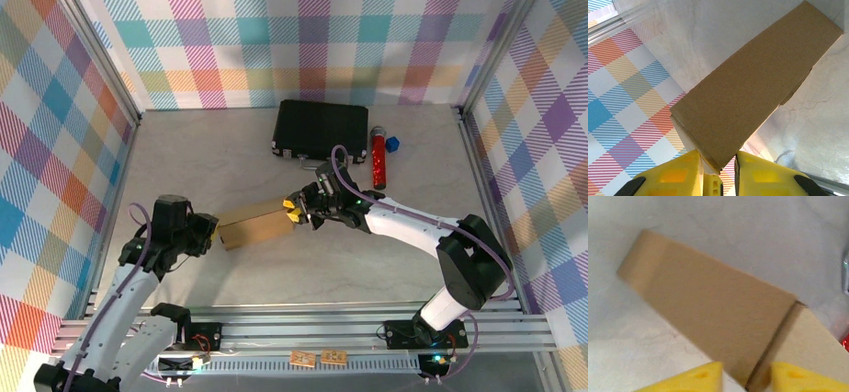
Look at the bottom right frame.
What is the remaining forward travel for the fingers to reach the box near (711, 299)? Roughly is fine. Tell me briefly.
About 3 cm.
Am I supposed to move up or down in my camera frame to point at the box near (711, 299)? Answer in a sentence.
Move the hand up.
